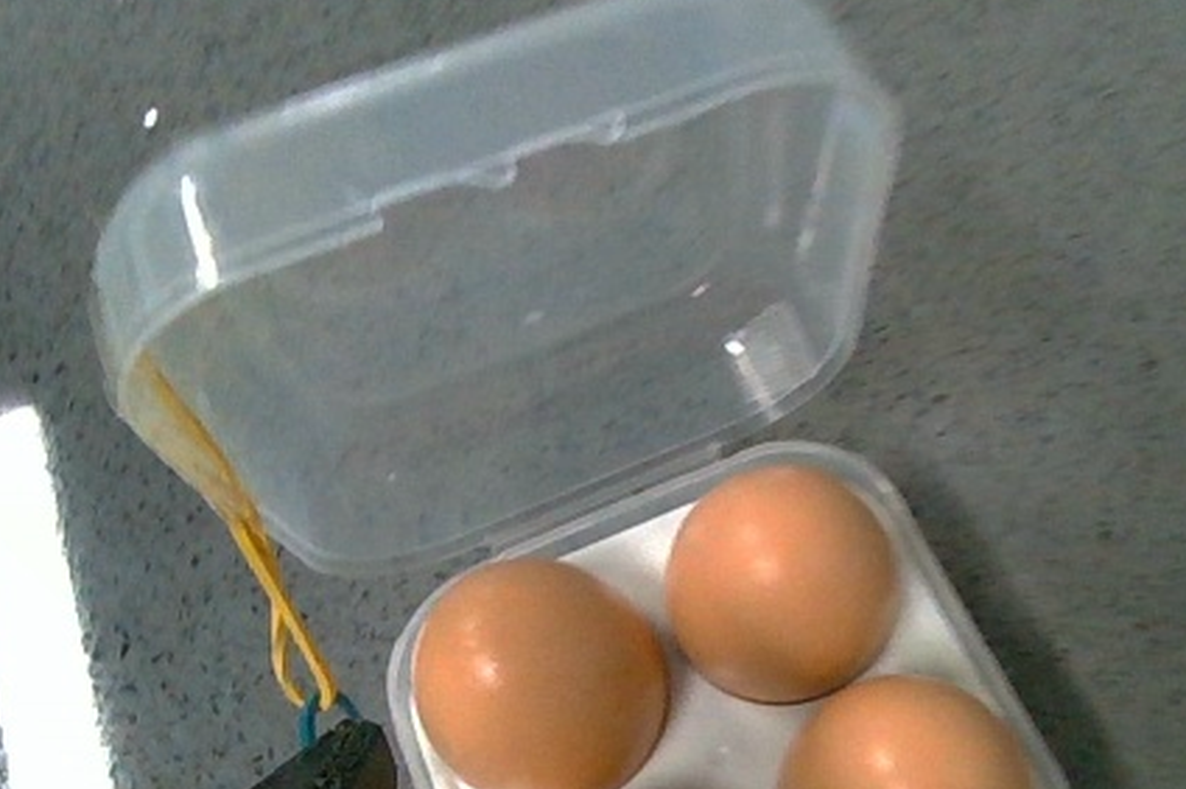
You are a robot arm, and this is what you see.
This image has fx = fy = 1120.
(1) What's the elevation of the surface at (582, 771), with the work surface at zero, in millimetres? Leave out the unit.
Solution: 43
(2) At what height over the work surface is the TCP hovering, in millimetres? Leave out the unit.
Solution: 119
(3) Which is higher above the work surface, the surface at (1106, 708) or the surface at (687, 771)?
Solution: surface at (687, 771)
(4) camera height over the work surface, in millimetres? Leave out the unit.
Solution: 219
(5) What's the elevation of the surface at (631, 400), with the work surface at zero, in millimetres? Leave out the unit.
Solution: 44
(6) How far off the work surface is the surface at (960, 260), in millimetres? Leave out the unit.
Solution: 0
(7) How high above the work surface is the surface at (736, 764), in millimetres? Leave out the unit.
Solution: 31
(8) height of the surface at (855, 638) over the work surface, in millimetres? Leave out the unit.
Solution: 46
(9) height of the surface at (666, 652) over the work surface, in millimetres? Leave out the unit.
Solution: 33
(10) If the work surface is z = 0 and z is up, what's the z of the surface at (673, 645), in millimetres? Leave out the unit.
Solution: 33
